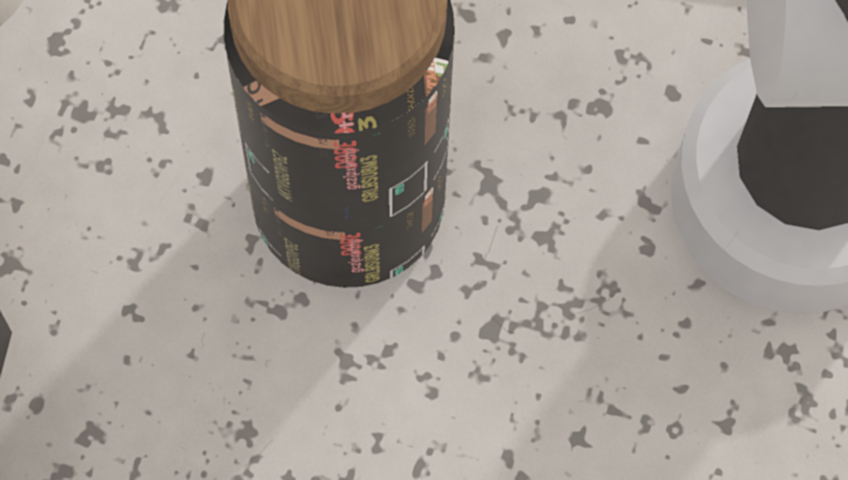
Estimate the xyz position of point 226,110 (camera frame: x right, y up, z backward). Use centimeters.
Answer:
(-6.4, 4.2, -72.3)

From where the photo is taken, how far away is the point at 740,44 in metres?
0.733

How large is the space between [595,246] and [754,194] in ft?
0.194

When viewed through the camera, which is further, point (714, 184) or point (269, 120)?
point (714, 184)

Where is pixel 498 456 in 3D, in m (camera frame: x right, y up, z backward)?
(0.023, -0.066, -0.684)

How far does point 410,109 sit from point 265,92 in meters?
0.038

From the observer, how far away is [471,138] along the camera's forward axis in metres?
0.720

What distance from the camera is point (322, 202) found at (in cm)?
62.8

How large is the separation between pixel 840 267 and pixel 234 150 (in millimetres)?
195

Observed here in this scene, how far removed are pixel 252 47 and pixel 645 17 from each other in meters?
0.208

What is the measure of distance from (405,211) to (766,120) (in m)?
0.107

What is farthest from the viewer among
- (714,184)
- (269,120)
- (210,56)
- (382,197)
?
(210,56)

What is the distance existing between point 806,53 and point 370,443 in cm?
20.7

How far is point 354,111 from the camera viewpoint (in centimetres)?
57.3

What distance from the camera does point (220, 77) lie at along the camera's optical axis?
72.7cm

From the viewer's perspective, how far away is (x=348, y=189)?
61.7 centimetres

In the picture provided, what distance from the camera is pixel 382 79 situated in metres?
0.563

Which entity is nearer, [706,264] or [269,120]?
[269,120]

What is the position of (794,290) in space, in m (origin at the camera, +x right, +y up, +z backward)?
(0.112, -0.015, -0.677)

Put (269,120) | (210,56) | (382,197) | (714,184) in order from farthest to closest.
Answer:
(210,56) > (714,184) > (382,197) > (269,120)

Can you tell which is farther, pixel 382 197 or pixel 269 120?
pixel 382 197

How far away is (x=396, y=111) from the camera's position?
0.580 metres

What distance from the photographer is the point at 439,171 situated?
2.140 feet
